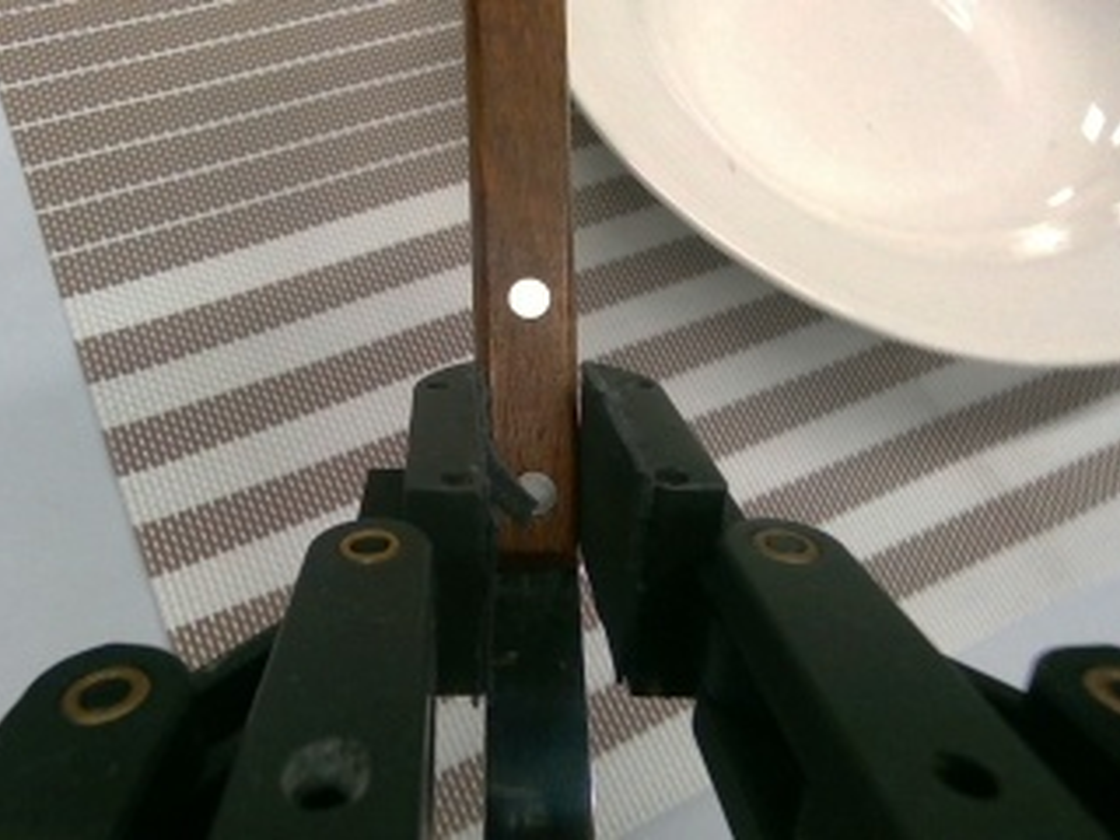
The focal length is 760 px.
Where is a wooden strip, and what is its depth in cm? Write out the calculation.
Pixel: (512, 362)
Edges: (473, 284), (568, 281)
Span in the image = sqrt((568 - 473)**2 + (284 - 281)**2) = 95 px
True span ~ 1.2 cm
Distance from the camera = focal length * true span / span in the image = 760 * 1.2 / 95 = 9.6 cm
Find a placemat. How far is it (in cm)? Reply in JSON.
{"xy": [239, 131], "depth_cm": 19.4}
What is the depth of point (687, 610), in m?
0.078
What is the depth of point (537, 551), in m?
0.097
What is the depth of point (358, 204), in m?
0.190
